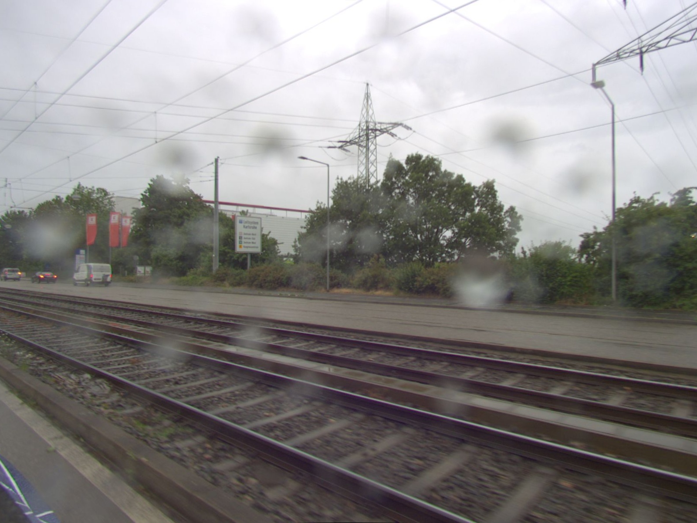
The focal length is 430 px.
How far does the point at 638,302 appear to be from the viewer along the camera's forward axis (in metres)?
17.4

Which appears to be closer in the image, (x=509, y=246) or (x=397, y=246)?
(x=397, y=246)

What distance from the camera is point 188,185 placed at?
61.7 metres

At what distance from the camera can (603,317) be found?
1552 cm

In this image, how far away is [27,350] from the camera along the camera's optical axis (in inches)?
338

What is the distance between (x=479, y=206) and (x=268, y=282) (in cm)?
1744

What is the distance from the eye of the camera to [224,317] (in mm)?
13855

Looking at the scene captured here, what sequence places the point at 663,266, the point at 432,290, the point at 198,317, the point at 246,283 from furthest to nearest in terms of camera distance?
the point at 246,283 > the point at 432,290 > the point at 663,266 > the point at 198,317

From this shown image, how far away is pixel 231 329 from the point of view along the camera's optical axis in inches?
470

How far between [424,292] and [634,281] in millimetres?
10253

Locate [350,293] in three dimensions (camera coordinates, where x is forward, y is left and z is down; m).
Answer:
(28.07, -0.12, 2.03)

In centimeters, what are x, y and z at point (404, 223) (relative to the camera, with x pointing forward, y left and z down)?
(3132, -408, -269)

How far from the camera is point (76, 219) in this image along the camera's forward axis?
68.8m

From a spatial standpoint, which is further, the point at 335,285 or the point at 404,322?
the point at 335,285

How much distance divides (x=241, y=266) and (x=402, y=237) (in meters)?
20.1

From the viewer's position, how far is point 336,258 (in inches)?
1478

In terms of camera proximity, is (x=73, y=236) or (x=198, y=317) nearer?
(x=198, y=317)

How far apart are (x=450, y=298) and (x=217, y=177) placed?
26.1 metres

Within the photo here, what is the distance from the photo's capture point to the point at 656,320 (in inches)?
570

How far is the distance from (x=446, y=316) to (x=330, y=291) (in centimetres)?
1493

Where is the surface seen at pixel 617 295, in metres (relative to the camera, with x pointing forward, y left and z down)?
(18.07, -11.26, 1.38)

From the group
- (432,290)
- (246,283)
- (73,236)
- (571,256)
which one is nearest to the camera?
(571,256)

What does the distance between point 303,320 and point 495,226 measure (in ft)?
86.1
